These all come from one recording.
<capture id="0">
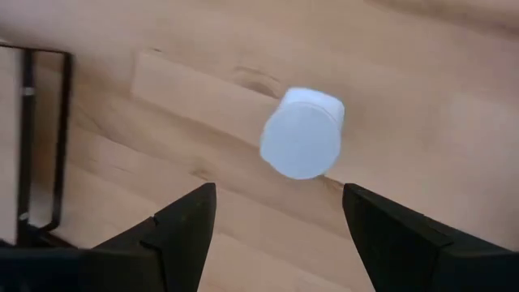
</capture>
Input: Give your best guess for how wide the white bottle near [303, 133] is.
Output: 3.8 centimeters
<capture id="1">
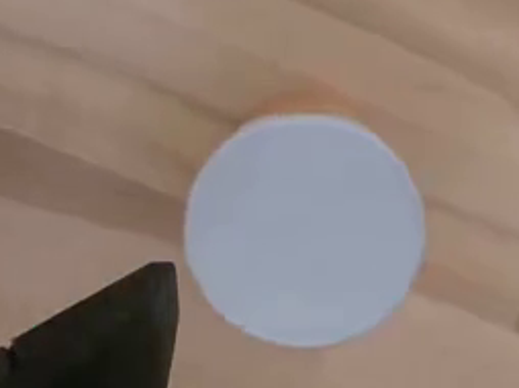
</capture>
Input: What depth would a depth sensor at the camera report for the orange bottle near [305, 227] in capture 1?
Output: 12.5 centimeters
